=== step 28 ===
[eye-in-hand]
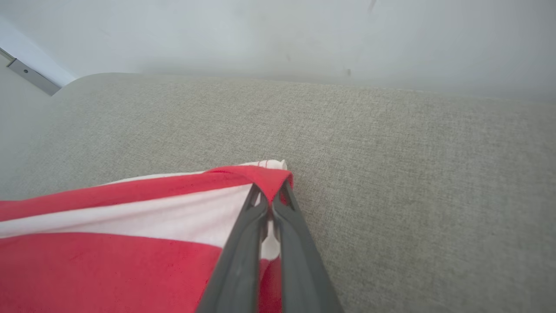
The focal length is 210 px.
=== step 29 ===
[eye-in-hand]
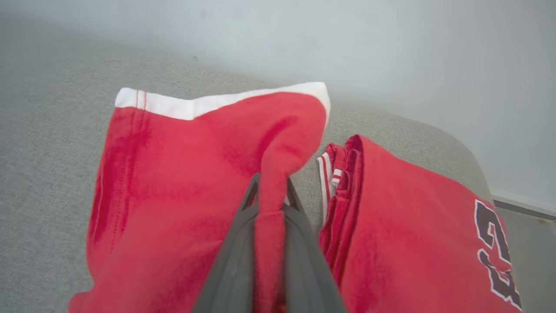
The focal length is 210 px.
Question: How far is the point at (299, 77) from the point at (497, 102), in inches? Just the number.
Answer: 14.6

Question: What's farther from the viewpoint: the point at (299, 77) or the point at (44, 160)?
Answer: point at (299, 77)

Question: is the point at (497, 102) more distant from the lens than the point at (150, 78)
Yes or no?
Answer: yes

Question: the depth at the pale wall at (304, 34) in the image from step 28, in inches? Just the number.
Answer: 11.1

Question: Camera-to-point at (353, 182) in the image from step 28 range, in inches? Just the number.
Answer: 4.7

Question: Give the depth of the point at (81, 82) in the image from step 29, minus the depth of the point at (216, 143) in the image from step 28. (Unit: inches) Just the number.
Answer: 2.7

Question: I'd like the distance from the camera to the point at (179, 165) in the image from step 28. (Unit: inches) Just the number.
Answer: 6.7

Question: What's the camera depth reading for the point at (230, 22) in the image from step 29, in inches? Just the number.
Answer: 14.5

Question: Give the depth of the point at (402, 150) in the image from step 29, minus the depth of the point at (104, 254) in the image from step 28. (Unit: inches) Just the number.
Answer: 4.8

